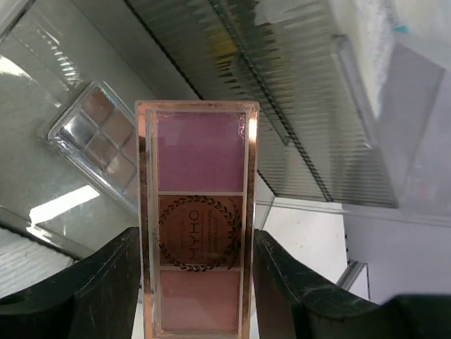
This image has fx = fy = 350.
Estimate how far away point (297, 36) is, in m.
0.154
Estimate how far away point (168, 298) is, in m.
0.149
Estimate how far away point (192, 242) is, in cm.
14.3
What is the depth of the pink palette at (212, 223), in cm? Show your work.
True span ≈ 4.5 cm
Edge pixels: (140, 223), (252, 223)
Span in pixels = 252 - 140 = 112 px
Distance from the camera = focal length × true span / span in pixels = 350 × 4.5 / 112 = 14.1 cm
